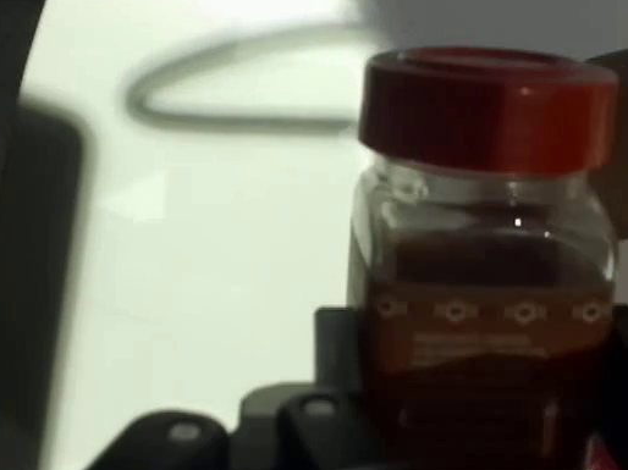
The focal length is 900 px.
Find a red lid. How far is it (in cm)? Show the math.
Position in the image: (474, 109)
Endpoints: (364, 99), (611, 121)
Apparent size = √((611 − 364)² + (121 − 99)²) = 248 px
Actual size ≈ 4.0 cm
Distance = focal length × actual size ÷ apparent size = 900 × 4.0 ÷ 248 = 14.5 cm
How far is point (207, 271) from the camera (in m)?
0.30
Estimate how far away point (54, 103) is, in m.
0.28
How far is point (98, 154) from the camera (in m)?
0.28
